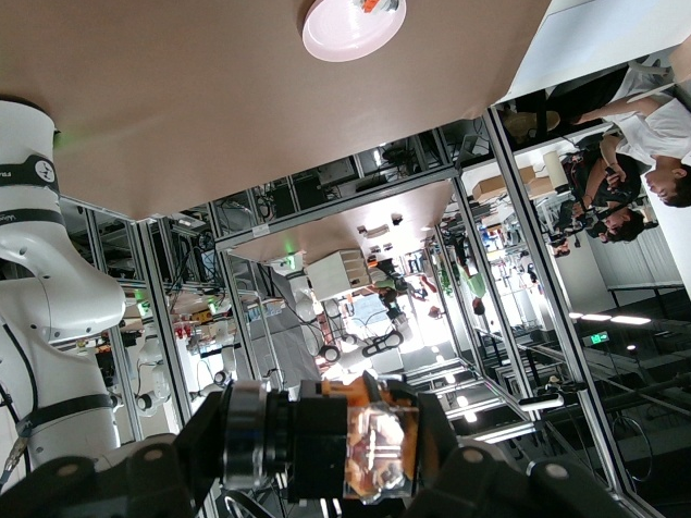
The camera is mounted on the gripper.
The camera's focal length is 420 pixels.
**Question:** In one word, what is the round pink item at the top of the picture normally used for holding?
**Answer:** Food

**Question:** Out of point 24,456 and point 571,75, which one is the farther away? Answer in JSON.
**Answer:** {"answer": "point 571,75"}

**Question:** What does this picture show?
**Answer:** An upside-down view of a robotics workspace with a white robot arm, a brown tabletop, metal frames, a gripper holding something in clear and orange packaging, and people in the background.

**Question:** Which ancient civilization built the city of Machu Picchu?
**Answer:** The Inca

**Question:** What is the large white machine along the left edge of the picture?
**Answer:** A robot arm

